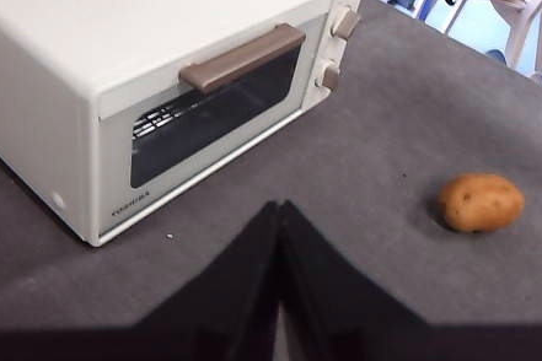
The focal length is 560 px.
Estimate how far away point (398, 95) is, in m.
0.805
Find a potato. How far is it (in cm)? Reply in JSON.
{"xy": [481, 201], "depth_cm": 59.2}
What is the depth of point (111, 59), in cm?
41.2
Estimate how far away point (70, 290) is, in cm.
48.4
